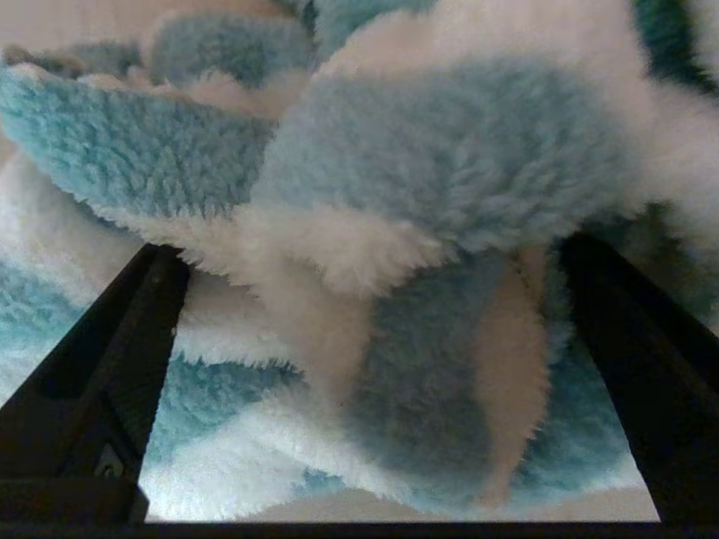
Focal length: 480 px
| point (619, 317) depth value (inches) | 3.6 |
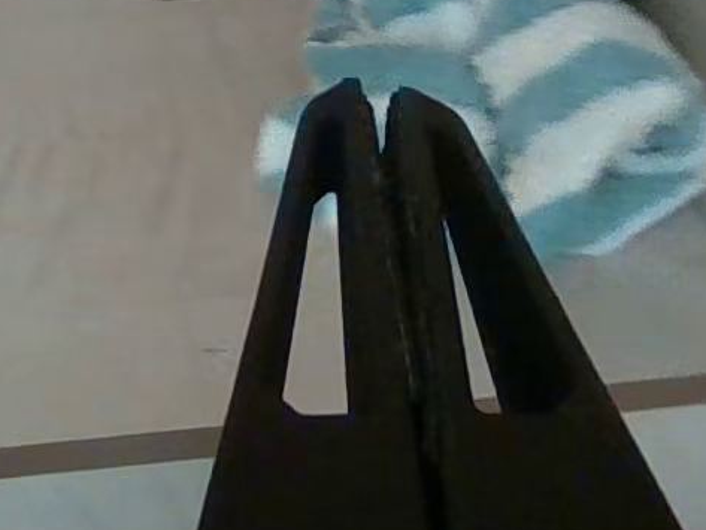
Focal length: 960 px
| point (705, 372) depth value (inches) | 17.0 |
